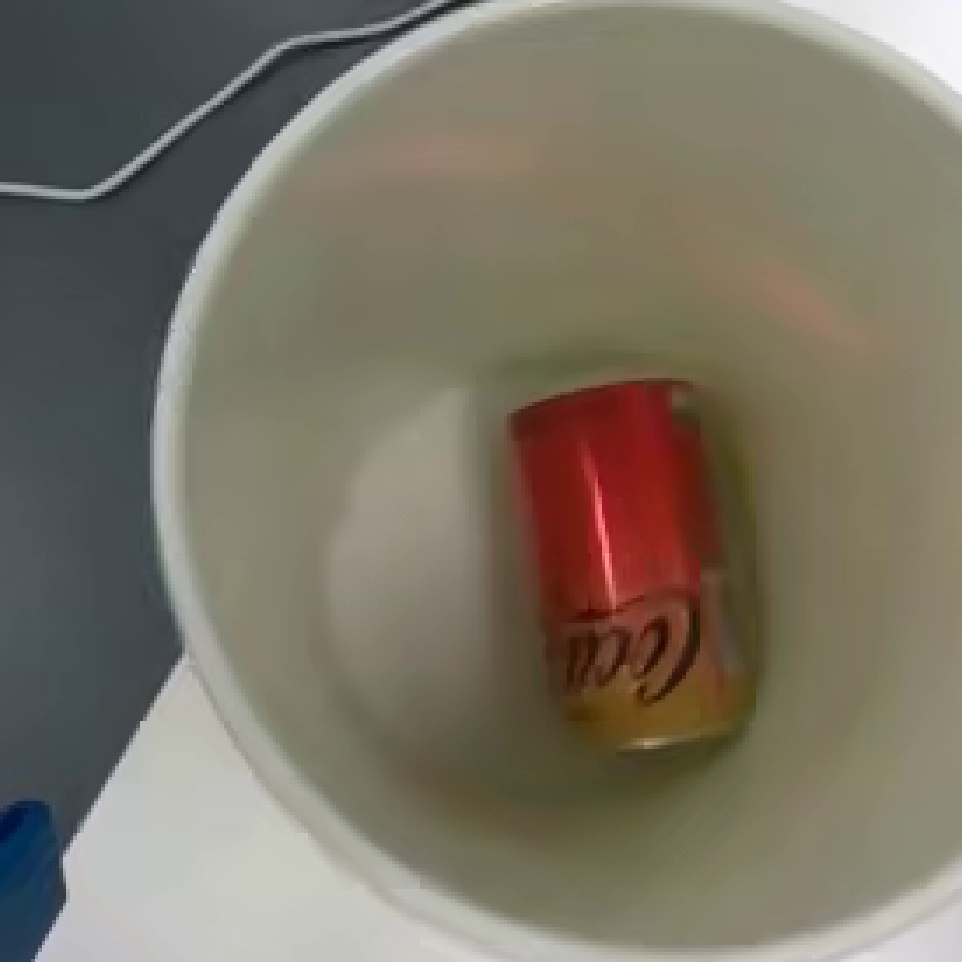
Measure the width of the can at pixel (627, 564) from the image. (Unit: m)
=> 0.059 meters
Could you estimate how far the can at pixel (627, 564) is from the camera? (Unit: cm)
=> 42.9 centimeters
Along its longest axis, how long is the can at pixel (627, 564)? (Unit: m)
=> 0.115 meters
